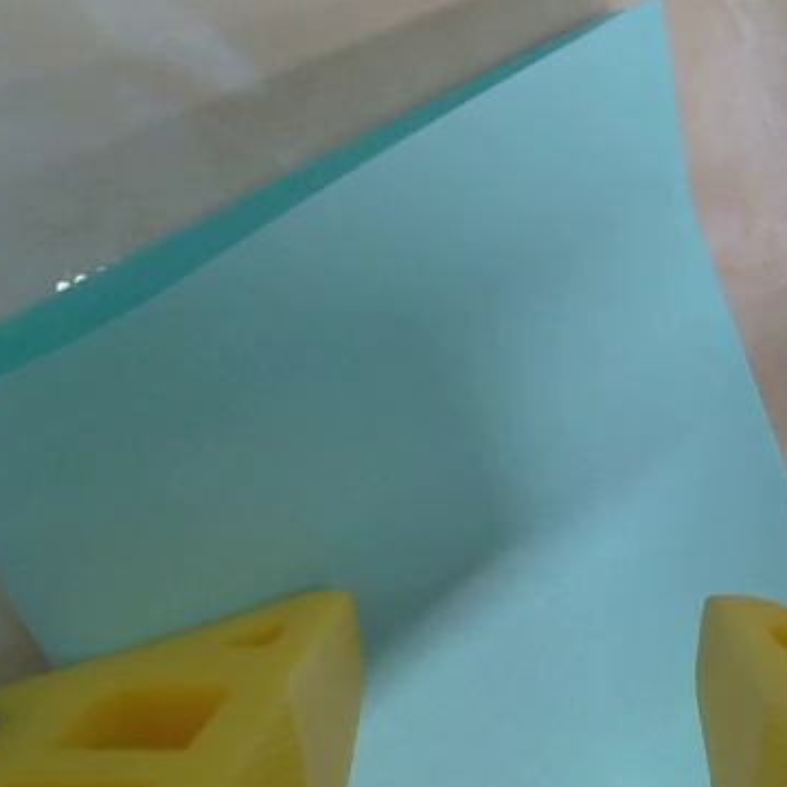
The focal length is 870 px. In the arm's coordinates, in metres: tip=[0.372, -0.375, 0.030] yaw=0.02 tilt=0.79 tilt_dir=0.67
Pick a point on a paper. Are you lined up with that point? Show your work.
Paper: pixel (448, 400)
Where the gripper would land if lowered vertically: (460, 601)
Offset right in the picture ≈ -0.002 m
Offset up in the picture ≈ 0.024 m
Picture right, in the arm's axes = (cos(yaw), sin(yaw)) = (cos(0.02), sin(0.02)) = (1.000, 0.020)
Picture up, in the arm's axes = (-sin(yaw), cos(yaw)) = (-0.020, 1.000)
Move = offset right × picture right + offset up × picture up = -0.002 × (1.000, 0.020) + 0.024 × (-0.020, 1.000) = (-0.002, 0.024) m
Target = tip + move = (0.372, -0.375) + (-0.002, 0.024) = (0.370, -0.351) m
Distance to move = √((-0.002)² + 0.024²) = 0.024 m
Lined up (within 0.02 m)? 0.024 ≥ 0.02, so no
